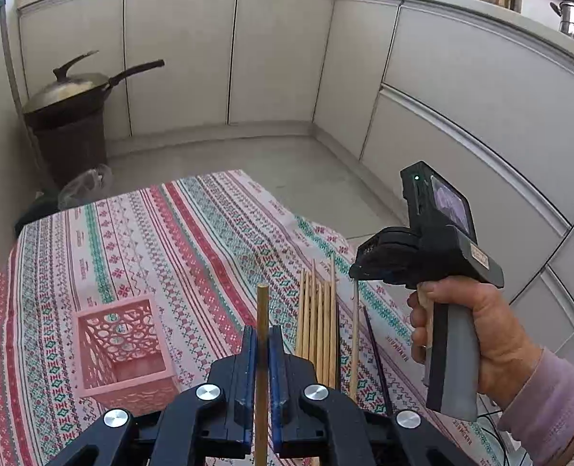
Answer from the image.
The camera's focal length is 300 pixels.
Measured from the camera, the spot at <240, 321> is 331 mm away.
Between the spot at <323, 156> and the bench at <178, 247>, the nearer to the camera turns out to be the bench at <178, 247>.
When the spot at <496, 374> and the pink basket at <123, 350> are compared by distance to the camera, the closer is the spot at <496, 374>.
From the viewpoint of this photo, the spot at <176, 355> is 286 mm away.
